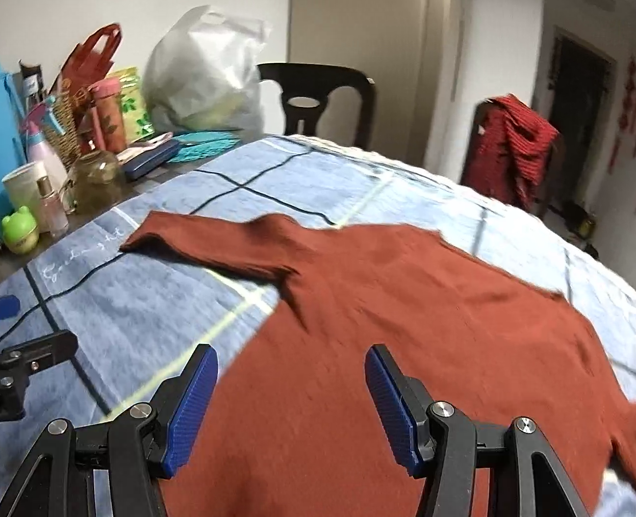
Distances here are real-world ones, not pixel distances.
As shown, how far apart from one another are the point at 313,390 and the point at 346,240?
174 millimetres

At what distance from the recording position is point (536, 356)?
0.221m

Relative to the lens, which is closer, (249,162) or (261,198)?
(261,198)

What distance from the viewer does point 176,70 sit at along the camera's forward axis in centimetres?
58.3

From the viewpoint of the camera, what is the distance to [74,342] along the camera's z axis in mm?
130

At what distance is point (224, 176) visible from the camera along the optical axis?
429 mm

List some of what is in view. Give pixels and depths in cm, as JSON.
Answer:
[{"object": "blue cloth", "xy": [105, 298], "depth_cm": 23.2}]

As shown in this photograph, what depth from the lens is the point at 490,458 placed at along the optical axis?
6.3cm

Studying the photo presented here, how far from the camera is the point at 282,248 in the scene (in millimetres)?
287

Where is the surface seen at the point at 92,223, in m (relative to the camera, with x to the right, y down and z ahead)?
(-0.298, -0.052, 0.320)

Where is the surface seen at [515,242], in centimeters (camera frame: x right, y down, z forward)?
(28.1, -2.6, 36.4)

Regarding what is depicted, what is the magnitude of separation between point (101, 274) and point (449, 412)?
0.320 meters

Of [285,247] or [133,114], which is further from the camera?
[133,114]

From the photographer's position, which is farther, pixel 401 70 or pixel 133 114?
pixel 401 70

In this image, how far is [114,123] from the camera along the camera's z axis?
512 millimetres

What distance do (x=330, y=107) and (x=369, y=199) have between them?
497 mm

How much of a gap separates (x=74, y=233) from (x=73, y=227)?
0.160 ft

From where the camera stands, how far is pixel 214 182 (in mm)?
416
